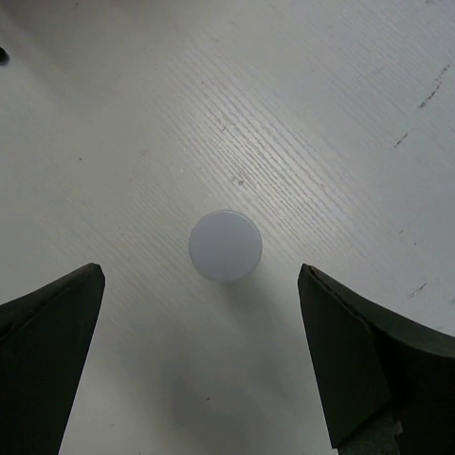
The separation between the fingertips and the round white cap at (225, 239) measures 17 millimetres.
